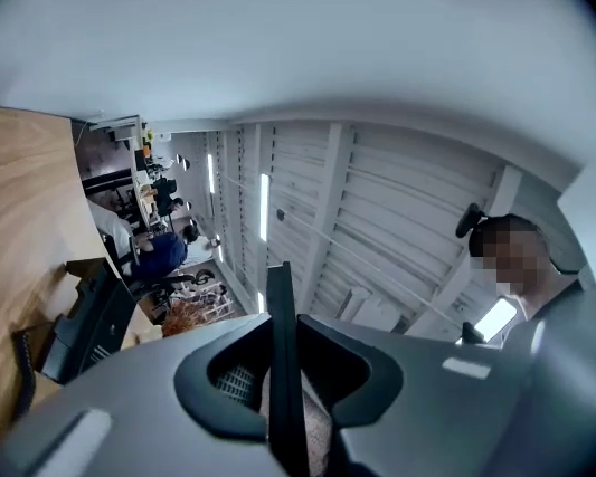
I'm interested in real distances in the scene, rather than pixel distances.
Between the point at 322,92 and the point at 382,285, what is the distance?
7.654 feet

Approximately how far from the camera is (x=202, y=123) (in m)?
2.966

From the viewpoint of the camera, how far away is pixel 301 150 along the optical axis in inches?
102.13

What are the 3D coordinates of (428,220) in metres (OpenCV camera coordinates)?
(1.397, -0.183, 1.579)

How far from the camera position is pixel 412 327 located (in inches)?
65.26

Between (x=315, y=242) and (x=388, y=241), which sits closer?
(x=388, y=241)

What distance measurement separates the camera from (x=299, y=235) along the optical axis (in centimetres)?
330.2

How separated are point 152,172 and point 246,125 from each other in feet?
8.416

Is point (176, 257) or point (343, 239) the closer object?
point (176, 257)

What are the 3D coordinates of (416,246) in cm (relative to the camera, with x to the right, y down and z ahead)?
(135.6, 9.3, 174.7)

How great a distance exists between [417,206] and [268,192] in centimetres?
207.0

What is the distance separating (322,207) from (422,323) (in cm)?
183.7

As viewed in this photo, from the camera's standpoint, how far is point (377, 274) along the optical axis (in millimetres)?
2223

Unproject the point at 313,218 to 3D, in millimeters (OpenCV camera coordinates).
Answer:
(267, -341, 2847)

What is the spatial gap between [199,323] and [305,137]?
9.128ft

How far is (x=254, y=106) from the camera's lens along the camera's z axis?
1849 mm

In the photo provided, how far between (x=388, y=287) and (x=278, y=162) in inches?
111.77

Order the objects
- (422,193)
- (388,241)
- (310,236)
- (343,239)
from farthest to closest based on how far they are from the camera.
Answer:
1. (310,236)
2. (343,239)
3. (388,241)
4. (422,193)

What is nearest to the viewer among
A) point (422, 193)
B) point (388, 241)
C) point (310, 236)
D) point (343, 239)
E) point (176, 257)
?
point (176, 257)

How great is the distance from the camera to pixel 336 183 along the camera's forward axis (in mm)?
2074

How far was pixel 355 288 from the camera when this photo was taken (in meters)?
2.263

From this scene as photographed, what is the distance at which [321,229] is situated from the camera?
235.7cm

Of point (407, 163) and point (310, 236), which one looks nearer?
point (407, 163)
